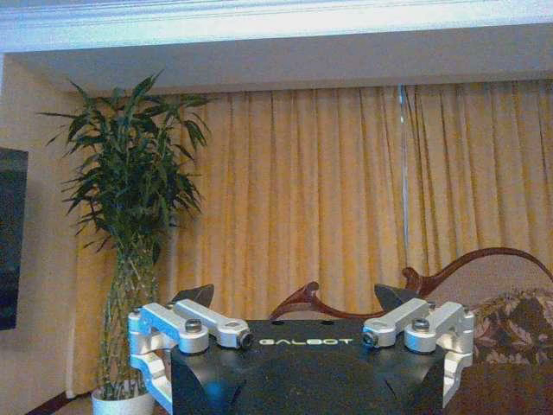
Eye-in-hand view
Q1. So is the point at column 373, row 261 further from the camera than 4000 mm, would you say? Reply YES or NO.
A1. NO.

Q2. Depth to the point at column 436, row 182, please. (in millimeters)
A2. 2533 mm.

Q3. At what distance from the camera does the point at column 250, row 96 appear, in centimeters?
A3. 271.0 cm.

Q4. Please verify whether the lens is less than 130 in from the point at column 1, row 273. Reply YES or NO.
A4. YES.

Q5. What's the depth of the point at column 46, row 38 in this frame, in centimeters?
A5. 199.5 cm.

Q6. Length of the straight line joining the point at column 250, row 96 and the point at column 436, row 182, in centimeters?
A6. 158.7 cm.

